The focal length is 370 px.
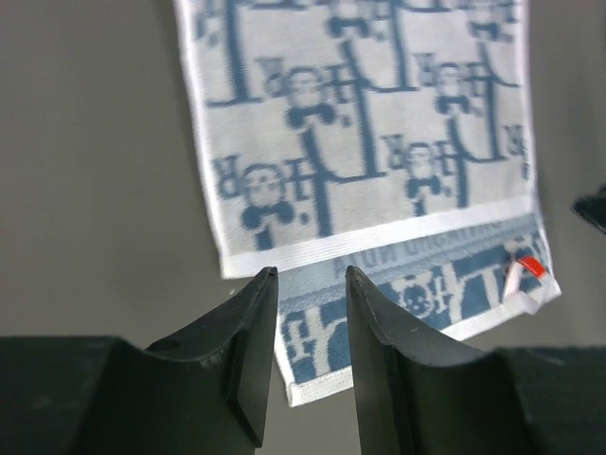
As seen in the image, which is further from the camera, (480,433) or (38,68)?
(38,68)

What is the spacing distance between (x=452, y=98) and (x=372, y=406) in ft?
0.83

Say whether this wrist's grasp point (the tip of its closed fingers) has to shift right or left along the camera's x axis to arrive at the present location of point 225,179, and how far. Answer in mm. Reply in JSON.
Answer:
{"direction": "left", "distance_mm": 49}

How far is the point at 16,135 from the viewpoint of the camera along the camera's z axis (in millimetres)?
182

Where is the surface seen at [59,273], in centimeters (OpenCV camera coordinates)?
(-12.8, 2.3, 18.8)

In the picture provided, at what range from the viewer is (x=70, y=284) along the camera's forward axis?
7.49 inches

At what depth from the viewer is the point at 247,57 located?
0.730 feet

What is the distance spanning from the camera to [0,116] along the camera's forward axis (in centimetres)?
18.0

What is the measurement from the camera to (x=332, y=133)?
0.24 m

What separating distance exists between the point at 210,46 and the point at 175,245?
117 millimetres

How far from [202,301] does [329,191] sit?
10.3 cm

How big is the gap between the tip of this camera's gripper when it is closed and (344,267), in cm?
9.4

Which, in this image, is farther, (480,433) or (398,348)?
(398,348)

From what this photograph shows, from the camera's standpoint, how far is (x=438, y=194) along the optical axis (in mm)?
266

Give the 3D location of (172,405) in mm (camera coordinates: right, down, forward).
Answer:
(-18, 24, 50)

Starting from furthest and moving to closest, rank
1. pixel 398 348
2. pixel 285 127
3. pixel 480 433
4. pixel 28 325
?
pixel 285 127 > pixel 28 325 > pixel 398 348 > pixel 480 433

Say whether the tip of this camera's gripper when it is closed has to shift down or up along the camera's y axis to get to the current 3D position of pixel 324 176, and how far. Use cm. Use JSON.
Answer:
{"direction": "up", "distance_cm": 5.2}

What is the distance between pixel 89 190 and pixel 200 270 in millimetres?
72

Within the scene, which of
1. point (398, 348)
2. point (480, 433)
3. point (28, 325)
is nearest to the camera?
point (480, 433)

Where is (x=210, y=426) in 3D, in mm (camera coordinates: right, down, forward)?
(-17, 34, 63)

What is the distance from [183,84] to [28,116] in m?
0.08

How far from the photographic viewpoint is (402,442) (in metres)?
0.06

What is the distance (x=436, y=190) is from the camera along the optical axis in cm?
26.5

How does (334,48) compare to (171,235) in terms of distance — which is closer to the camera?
(171,235)

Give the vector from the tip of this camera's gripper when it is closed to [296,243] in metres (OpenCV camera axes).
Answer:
(-0.008, -0.010, 0.081)

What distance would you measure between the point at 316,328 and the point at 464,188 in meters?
0.15

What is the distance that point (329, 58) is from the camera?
9.46 inches
